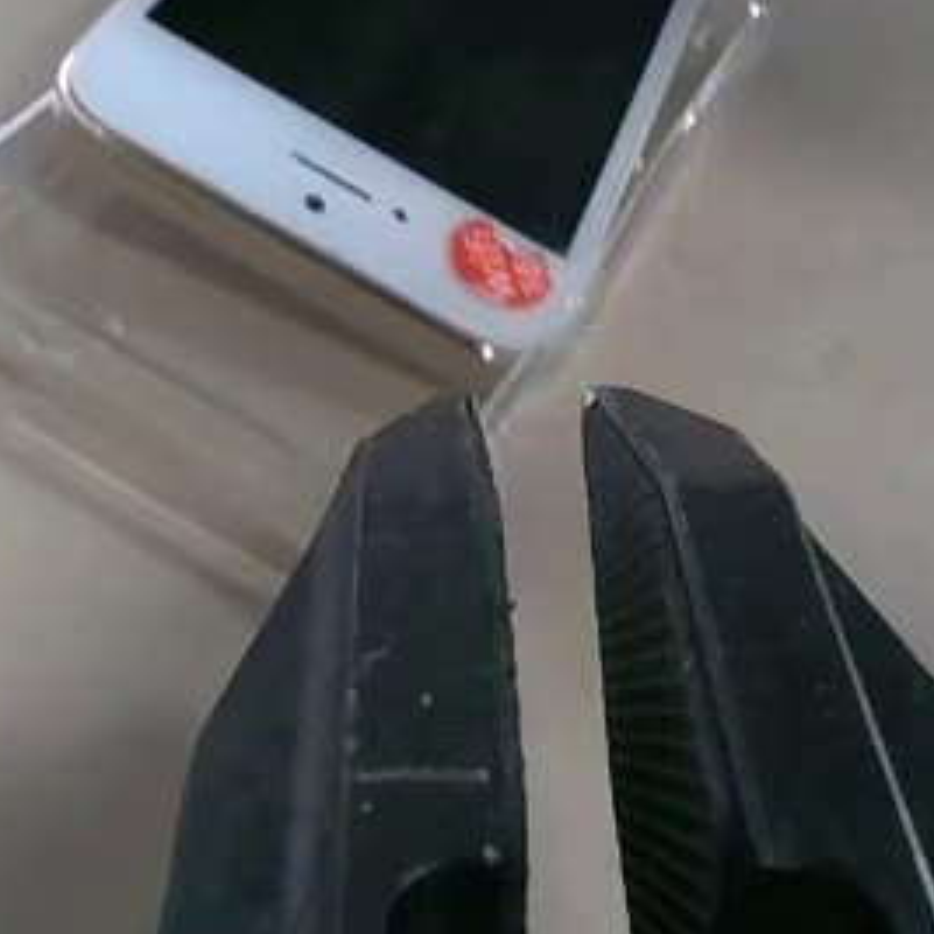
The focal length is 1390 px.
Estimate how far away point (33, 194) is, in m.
0.14
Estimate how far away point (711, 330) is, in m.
0.15
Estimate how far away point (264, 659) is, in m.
0.07
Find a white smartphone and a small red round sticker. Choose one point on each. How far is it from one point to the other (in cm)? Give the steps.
White smartphone: at (467, 99), depth ≈ 15.7 cm
Small red round sticker: at (505, 274), depth ≈ 14.3 cm
Gap in the image plane ≈ 2.1 cm
Depth gap = 15.7 - 14.3 = 1.4 cm
Distance = √(gap in the image plane² + depth gap²) = √(2.1² + 1.4²) = 2.5 cm
